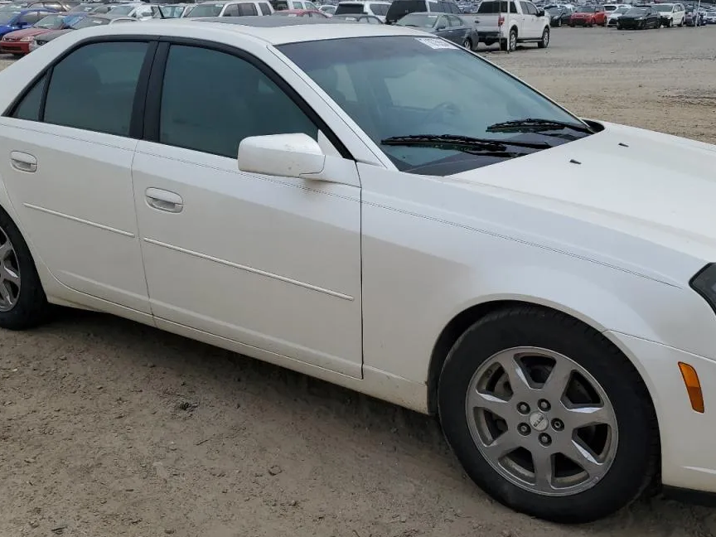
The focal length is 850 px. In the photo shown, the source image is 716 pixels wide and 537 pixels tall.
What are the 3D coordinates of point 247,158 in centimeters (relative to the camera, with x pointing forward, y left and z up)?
(314, 40, 40)

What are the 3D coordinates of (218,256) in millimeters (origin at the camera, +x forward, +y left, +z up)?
(3523, 569, 49)

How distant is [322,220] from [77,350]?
199 cm

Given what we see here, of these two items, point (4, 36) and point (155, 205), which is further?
point (4, 36)

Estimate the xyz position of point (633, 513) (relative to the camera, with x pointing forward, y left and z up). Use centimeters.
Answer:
(295, -97, -87)

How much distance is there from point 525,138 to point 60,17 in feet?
90.2

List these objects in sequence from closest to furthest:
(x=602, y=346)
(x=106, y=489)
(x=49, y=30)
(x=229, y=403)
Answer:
(x=602, y=346)
(x=106, y=489)
(x=229, y=403)
(x=49, y=30)

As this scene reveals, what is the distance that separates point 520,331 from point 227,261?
1317mm

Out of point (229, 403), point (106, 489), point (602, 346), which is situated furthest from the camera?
point (229, 403)

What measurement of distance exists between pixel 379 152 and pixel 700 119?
32.1ft

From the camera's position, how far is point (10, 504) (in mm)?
3149

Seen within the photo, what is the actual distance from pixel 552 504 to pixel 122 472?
164cm

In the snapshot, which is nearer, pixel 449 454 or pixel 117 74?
pixel 449 454

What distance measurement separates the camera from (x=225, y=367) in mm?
4263

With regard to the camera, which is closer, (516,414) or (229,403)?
(516,414)

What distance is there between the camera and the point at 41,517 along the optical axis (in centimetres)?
306

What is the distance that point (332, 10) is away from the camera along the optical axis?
135 ft

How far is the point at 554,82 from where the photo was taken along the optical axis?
57.3 feet

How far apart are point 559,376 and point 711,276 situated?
1.86ft

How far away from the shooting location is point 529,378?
281 centimetres

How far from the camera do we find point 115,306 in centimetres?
411

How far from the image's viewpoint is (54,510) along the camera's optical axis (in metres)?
3.09

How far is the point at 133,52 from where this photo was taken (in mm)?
4009
